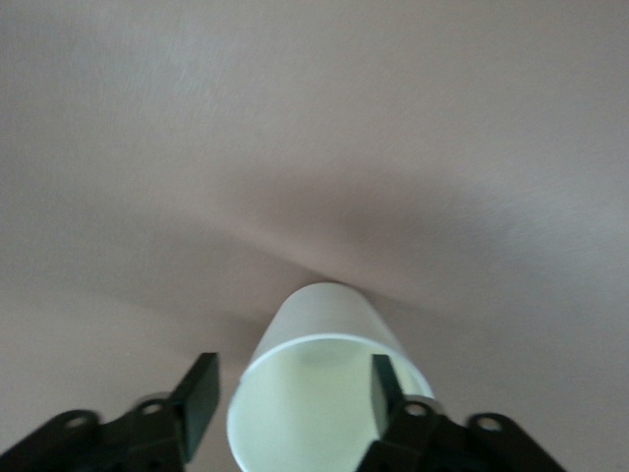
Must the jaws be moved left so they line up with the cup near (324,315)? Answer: no
